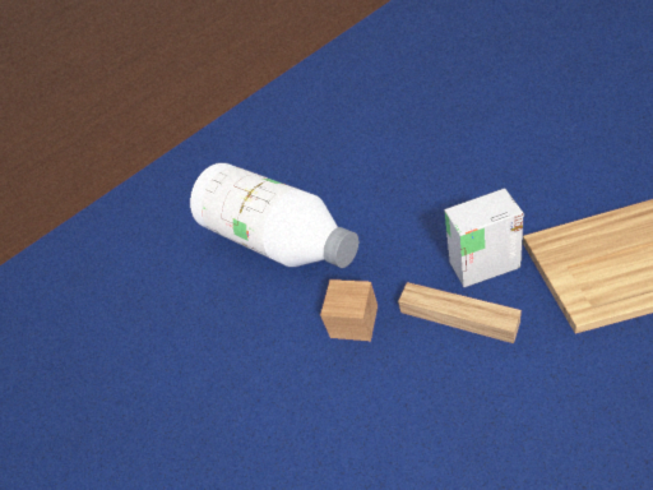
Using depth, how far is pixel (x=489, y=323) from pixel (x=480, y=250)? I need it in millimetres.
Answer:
52 mm
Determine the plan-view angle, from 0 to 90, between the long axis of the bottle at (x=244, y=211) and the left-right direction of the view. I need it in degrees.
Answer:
37°
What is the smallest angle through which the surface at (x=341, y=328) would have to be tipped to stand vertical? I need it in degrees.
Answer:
0°
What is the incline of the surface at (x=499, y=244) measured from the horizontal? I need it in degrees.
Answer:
90°
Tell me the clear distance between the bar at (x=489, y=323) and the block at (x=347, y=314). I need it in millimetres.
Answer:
19 mm
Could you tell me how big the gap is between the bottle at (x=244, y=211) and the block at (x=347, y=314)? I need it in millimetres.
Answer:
16 mm
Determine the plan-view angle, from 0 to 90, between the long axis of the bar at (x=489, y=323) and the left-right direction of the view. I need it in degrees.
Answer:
27°
